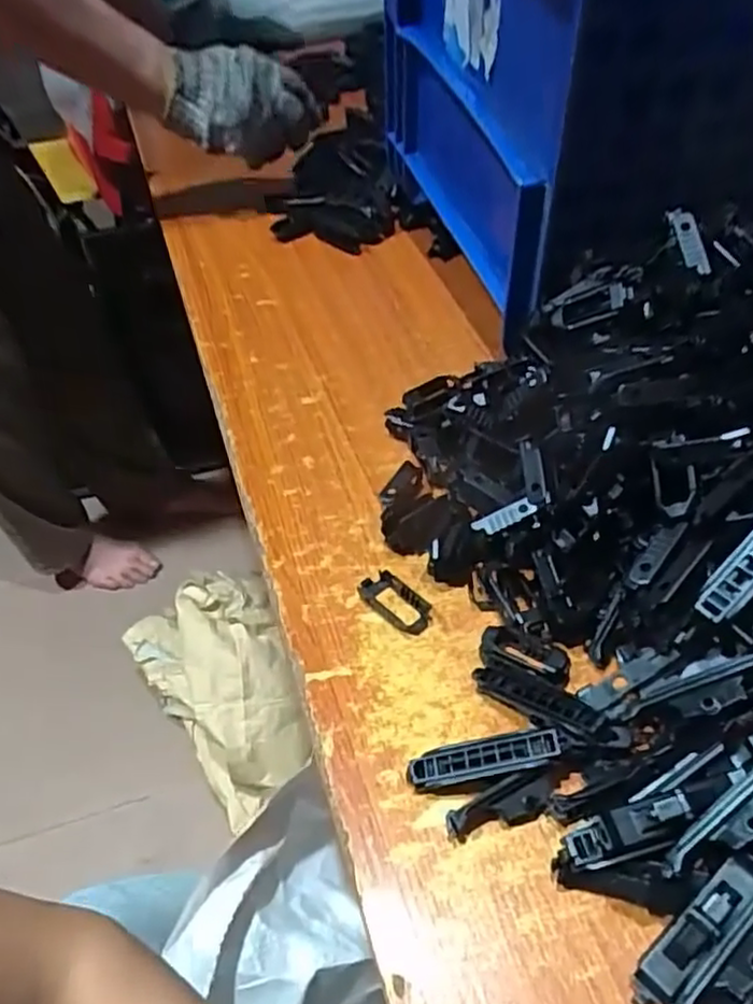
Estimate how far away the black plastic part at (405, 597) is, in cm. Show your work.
Opposite edges: (364, 578), (426, 628)
Actual span ~ 4.9 cm
Span in pixels = sqrt((426 - 364)**2 + (628 - 578)**2) = 80 px
Focal length ~ 710 px
Depth = focal length * actual span / span in pixels = 710 * 4.9 / 80 = 43.5 cm
